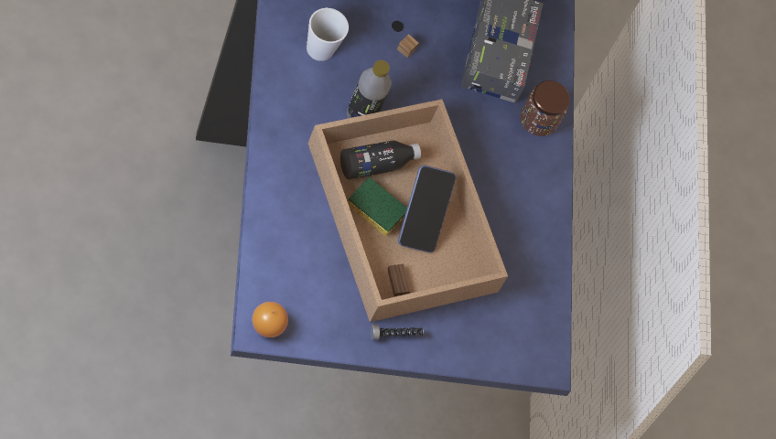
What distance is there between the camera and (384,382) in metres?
5.477

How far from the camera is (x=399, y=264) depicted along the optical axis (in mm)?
4540

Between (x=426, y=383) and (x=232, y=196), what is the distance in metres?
0.624

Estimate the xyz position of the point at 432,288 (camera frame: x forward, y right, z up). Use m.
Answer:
(4.469, 0.082, -0.127)

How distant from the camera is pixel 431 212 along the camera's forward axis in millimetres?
4559

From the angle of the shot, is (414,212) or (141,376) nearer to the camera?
(414,212)

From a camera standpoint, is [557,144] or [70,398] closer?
[557,144]

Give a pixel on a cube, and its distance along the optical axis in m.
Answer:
[407, 46], 4.735 m

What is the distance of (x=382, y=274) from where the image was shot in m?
4.540

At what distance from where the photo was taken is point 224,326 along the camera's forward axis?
545.3cm

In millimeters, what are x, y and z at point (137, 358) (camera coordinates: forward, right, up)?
(5378, -554, -309)

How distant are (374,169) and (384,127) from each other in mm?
110

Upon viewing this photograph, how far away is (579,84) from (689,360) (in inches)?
65.09

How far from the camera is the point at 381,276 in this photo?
4538mm

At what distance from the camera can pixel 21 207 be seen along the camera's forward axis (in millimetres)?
5475

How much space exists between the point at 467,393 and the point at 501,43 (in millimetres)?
1073

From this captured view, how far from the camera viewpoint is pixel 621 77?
5.101 metres

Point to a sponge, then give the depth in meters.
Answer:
[377, 206], 4.569 meters

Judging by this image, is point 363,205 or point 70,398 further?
point 70,398
